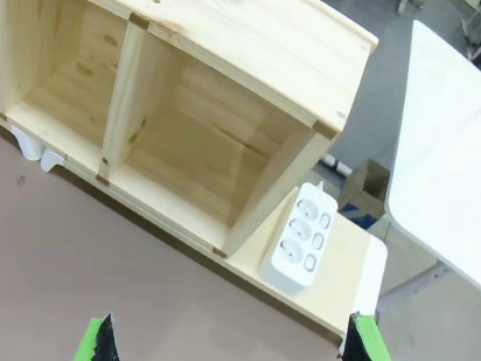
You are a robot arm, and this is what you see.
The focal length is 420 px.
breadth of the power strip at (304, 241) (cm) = 7
